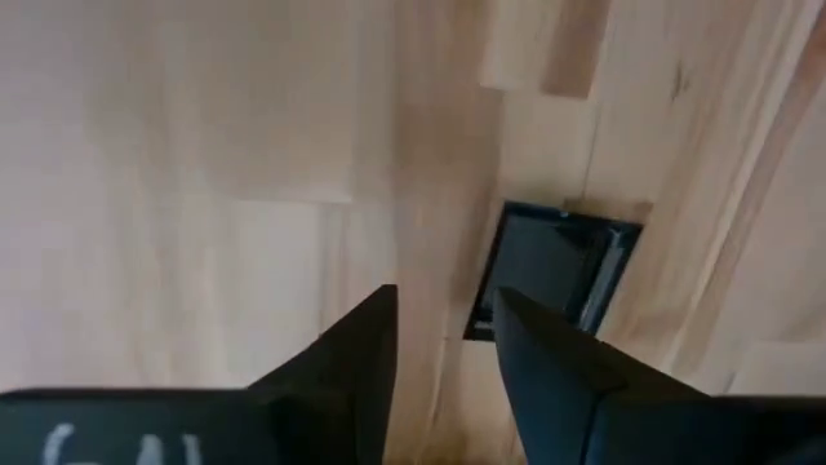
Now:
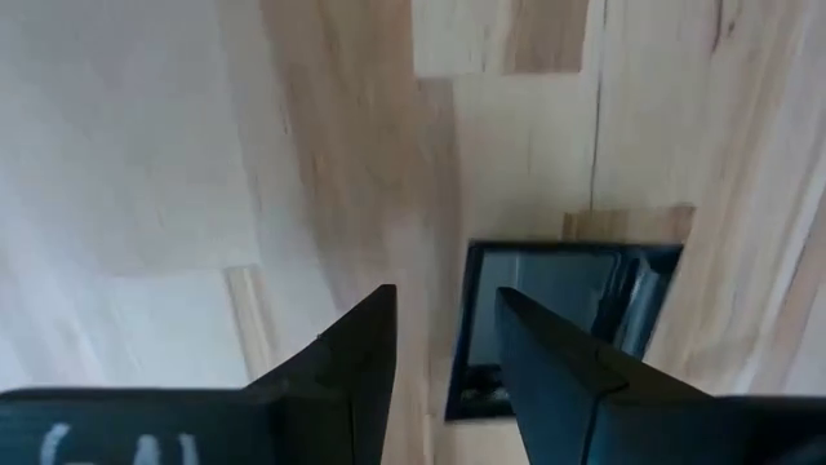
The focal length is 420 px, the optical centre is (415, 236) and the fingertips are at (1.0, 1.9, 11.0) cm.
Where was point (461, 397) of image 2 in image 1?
[475, 327]
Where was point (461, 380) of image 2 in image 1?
[476, 314]
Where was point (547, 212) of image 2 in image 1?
[554, 192]
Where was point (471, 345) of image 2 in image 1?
[487, 288]
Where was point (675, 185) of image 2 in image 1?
[641, 186]
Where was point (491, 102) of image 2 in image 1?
[527, 111]
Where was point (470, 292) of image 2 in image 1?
[495, 242]
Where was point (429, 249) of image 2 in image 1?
[469, 207]
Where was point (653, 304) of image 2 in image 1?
[618, 270]
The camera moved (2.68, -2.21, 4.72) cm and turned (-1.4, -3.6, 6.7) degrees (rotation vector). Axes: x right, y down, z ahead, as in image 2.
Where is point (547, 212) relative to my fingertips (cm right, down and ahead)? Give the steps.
Match in image 1: (554, 192)
Lens distortion: small
Corrected for the turn = (554, 192) rotated by (1.4, 3.6, -6.7) degrees = (577, 163)
Shift in y = 163 - 212 = -49 px
Pixels from centre = 163 - 236 = -73 px
Depth = (focal length × move down - pixels from centre × move ahead) / shift = (420 × (-2.21) - (-73) × 4.72) / (-49) = (-928.2 - (-344.56)) / (-49) = -583.64 / (-49) = 11.9 cm
Right of the camera = (x - centre x) × depth / focal length = (547 - 415) × 11.9 / 420 = 3.7 cm
Down from the camera = (y - centre y) × depth / focal length = (212 - 236) × 11.9 / 420 = -0.7 cm
From the fingertips = (right, down, depth) - fingertips = (3.7, -0.7, 11.9) - (1.0, 1.9, 11.0) = (2.7, -2.6, 0.9) cm
Between the fingers? no
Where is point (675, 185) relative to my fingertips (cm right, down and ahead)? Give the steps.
Match in image 1: (641, 186)
Lens distortion: small
Corrected for the turn = (641, 186) rotated by (1.4, 3.6, -6.7) degrees = (669, 145)
Shift in y = 145 - 185 = -40 px
Pixels from centre = 145 - 236 = -91 px
Depth = (focal length × move down - pixels from centre × move ahead) / shift = (420 × (-2.21) - (-91) × 4.72) / (-40) = (-928.2 - (-429.52)) / (-40) = -498.68 / (-40) = 12.5 cm
Right of the camera = (x - centre x) × depth / focal length = (675 - 415) × 12.5 / 420 = 7.7 cm
Down from the camera = (y - centre y) × depth / focal length = (185 - 236) × 12.5 / 420 = -1.5 cm
From the fingertips = (right, down, depth) - fingertips = (7.7, -1.5, 12.5) - (1.0, 1.9, 11.0) = (6.7, -3.4, 1.5) cm
Between the fingers? no
